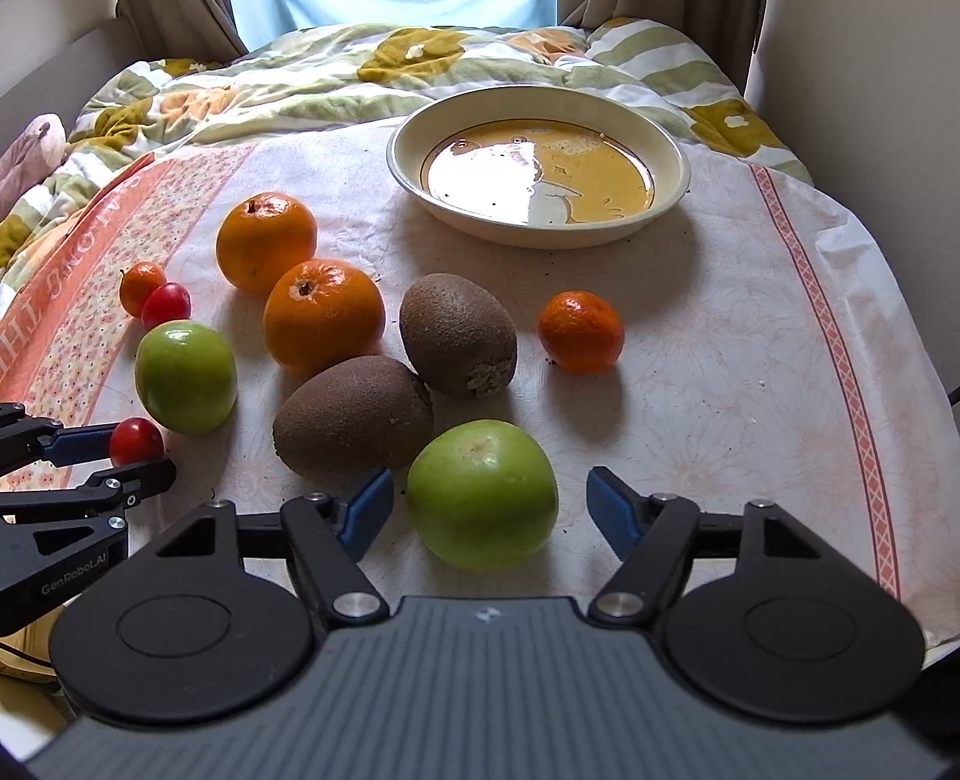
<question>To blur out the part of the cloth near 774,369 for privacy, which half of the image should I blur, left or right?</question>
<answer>right</answer>
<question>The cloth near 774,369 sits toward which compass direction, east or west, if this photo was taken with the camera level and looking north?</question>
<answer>east</answer>
